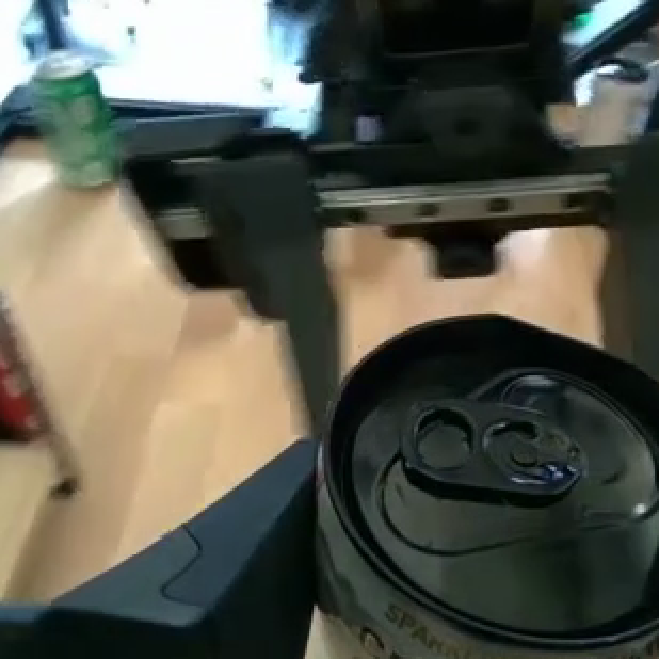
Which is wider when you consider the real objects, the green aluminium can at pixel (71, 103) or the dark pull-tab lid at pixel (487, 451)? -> green aluminium can
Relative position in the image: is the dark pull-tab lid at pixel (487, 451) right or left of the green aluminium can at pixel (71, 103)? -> right
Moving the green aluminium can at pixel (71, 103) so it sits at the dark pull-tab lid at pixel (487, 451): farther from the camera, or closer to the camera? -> closer
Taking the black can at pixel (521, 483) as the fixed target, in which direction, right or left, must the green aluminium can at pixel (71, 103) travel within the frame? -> right
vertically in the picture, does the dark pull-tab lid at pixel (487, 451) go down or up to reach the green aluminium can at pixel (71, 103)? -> up
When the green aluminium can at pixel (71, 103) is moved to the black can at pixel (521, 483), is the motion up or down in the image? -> down
